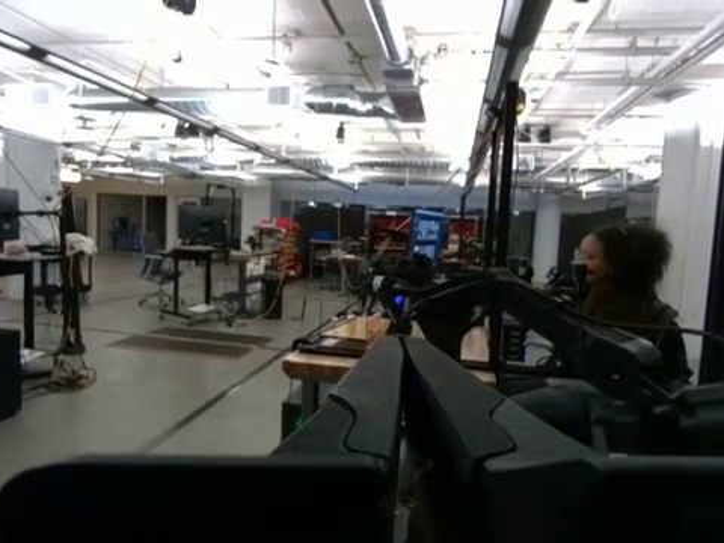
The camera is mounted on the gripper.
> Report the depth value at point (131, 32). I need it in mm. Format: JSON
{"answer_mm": 4096}
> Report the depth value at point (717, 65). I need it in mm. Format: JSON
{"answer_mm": 3949}
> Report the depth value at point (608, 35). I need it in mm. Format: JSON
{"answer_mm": 3761}
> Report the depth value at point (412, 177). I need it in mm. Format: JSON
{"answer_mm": 5490}
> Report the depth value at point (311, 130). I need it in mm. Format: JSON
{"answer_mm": 5445}
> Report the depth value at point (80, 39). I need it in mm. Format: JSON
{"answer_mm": 4254}
